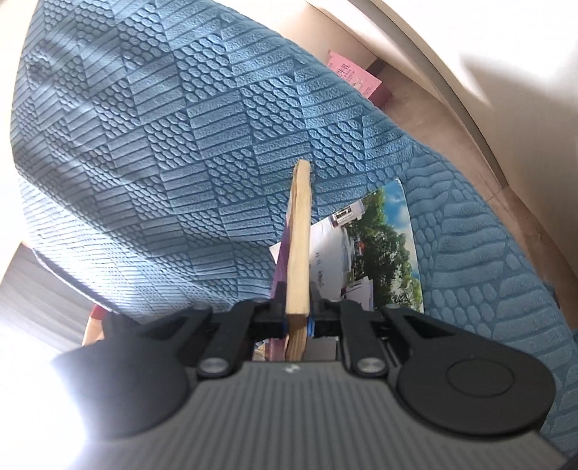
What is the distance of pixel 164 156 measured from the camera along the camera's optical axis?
26.5cm

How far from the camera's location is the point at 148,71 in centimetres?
19.8

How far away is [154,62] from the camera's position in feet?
0.635

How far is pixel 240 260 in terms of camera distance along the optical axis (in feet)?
1.164

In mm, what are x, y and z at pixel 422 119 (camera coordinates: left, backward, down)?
(-439, -788, -361)

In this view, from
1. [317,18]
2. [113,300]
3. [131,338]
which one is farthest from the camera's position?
[317,18]

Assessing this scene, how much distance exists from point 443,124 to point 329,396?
0.866 m

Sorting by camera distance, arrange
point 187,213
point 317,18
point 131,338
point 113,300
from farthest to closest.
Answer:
point 317,18 → point 113,300 → point 187,213 → point 131,338

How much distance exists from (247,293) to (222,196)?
0.149m

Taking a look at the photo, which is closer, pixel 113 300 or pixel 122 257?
pixel 122 257

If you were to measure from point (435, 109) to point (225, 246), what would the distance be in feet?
2.640

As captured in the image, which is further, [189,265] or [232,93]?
[189,265]

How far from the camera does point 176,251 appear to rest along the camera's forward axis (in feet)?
1.149

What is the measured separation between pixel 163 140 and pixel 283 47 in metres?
0.156

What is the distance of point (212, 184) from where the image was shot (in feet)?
0.945

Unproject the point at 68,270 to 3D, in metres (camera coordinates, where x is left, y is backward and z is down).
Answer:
(0.560, -0.483, 0.112)

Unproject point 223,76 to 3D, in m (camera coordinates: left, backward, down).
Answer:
(0.064, -0.213, -0.136)

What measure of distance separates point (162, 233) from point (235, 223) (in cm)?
10.8

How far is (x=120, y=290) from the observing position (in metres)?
0.495

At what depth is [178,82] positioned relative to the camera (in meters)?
0.212

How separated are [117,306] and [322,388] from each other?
686mm

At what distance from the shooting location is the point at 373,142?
9.56 inches

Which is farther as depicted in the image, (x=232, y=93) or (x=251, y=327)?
(x=232, y=93)
